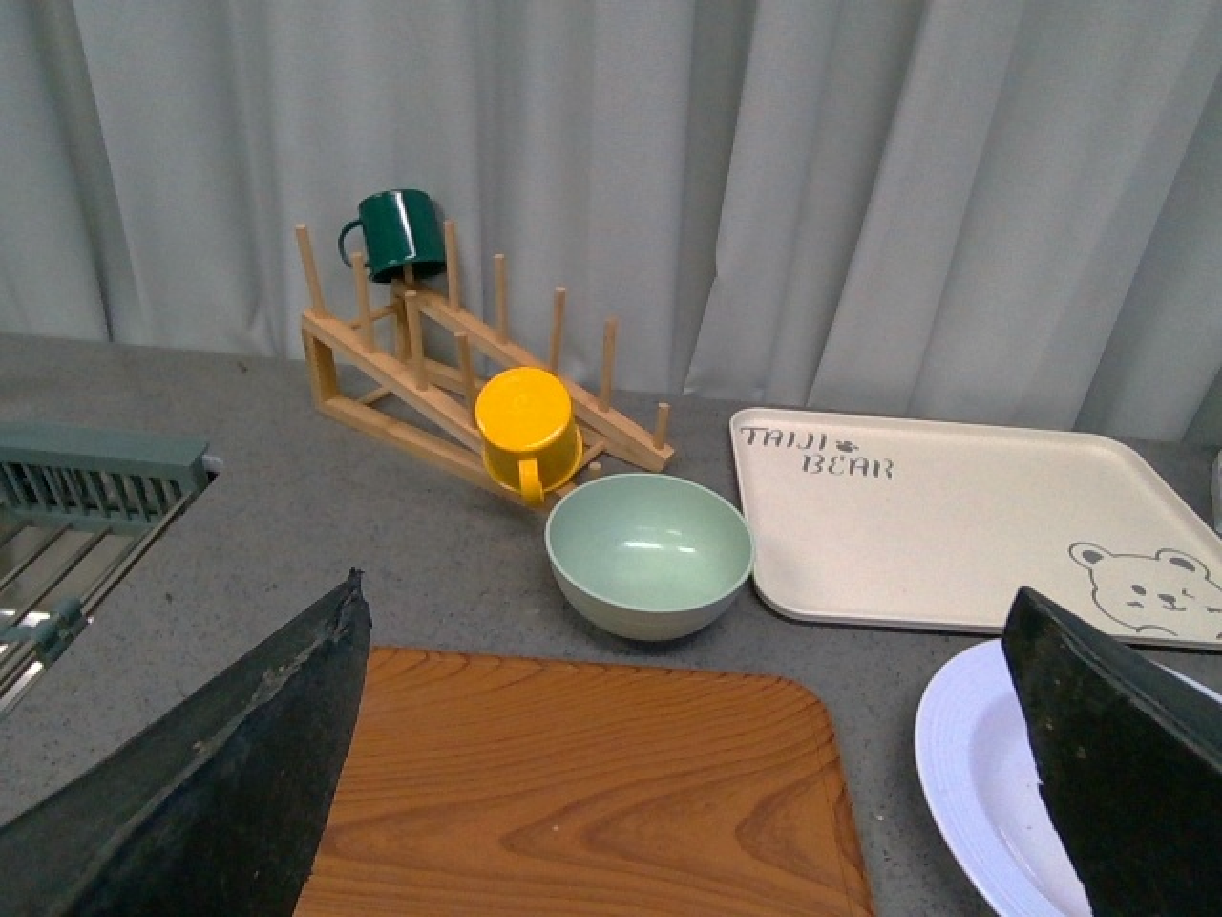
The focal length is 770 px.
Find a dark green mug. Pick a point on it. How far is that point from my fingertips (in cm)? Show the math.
Where the fingertips would meet: at (687, 608), depth ~ 10.2 cm
Dark green mug: at (398, 230), depth ~ 68.9 cm
Forward = object depth - fingertip depth = 68.9 - 10.2 = 58.7 cm
Right of the fingertips ~ -20.3 cm
Down from the fingertips ~ -23.6 cm
Total distance = sqrt(forward**2 + right**2 + down**2) = sqrt(58.7**2 + (-20.3)**2 + (-23.6)**2) = 66.4 cm
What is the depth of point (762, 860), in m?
0.365
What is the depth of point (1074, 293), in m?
0.677
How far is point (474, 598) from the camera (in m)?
0.517
